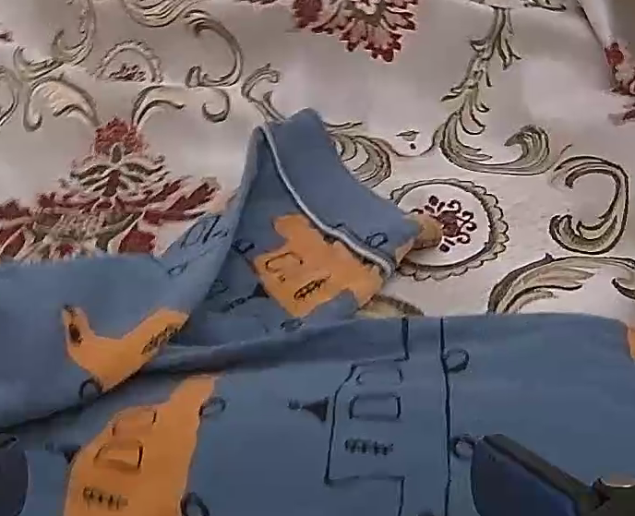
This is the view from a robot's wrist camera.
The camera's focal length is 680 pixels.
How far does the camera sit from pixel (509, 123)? ~40.4cm
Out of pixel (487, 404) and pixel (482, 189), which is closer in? pixel (487, 404)
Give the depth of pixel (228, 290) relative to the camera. ~29.8cm
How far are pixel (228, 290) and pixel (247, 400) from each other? ~7.2cm
